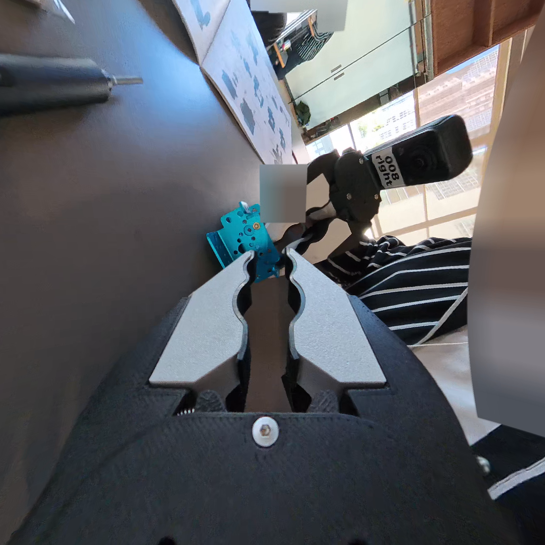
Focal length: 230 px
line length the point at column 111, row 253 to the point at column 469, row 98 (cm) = 400
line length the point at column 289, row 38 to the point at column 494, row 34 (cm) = 208
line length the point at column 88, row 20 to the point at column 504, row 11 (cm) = 356
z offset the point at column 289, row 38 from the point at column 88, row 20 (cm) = 269
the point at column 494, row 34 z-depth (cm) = 206
